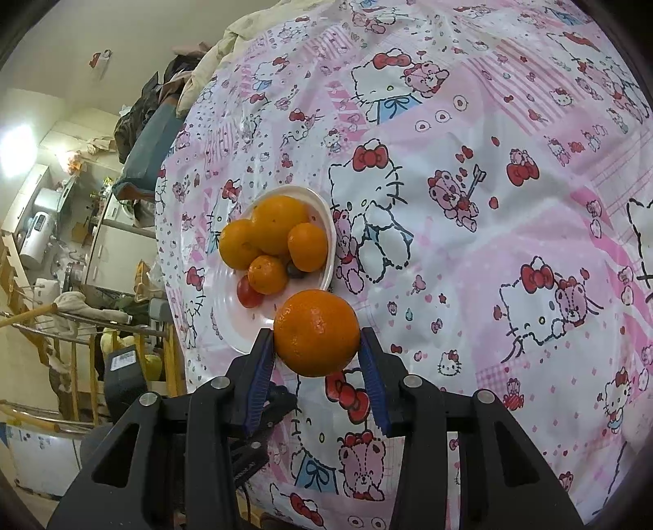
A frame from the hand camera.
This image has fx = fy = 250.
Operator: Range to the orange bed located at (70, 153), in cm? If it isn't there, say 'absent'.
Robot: absent
